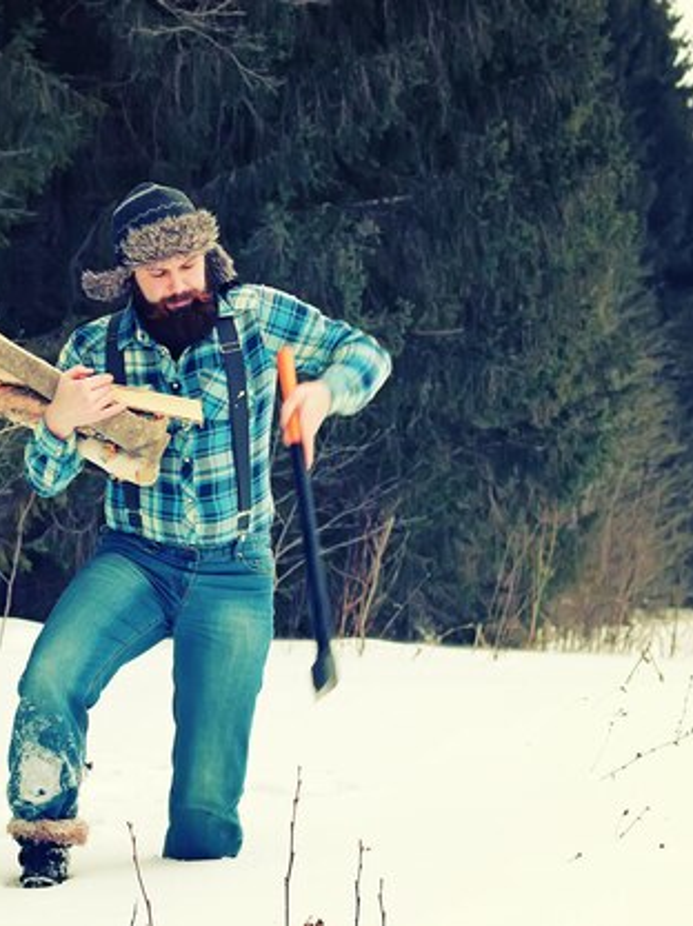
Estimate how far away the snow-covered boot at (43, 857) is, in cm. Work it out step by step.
Edge pixels: (8, 831), (88, 831)
Physical size ≈ 20.4 cm
Apparent size = 88 − 8 = 80 px
Focal length ≈ 1720 px
Depth = focal length × physical size ÷ apparent size = 1720 × 20.4 ÷ 80 = 438.6 cm
